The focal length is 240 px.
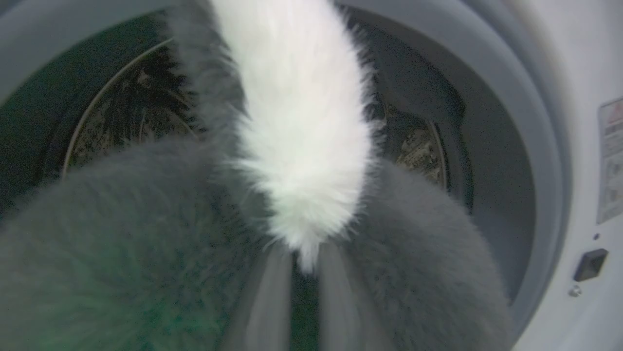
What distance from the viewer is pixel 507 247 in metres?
0.144

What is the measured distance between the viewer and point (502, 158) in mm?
125

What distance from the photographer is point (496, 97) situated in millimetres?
101

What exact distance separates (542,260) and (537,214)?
0.116ft

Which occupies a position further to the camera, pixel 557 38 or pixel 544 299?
pixel 544 299

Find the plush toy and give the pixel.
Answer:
(302,146)

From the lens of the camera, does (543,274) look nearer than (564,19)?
No

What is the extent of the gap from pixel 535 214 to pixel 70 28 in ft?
0.704

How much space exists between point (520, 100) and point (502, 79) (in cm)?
1.4

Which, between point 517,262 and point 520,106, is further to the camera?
point 517,262

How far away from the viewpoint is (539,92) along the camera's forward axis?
10.1cm

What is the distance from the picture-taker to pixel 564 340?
0.571 ft

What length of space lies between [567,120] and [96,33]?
20.5cm

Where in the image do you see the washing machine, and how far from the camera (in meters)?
(550, 146), 0.110 meters

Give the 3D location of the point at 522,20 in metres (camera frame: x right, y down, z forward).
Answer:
(0.088, -0.061, 0.093)

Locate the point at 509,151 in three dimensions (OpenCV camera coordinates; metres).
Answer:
(0.101, -0.009, 0.117)

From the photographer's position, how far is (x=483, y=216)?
159mm

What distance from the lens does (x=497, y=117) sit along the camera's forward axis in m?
0.110

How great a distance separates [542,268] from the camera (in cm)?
13.7
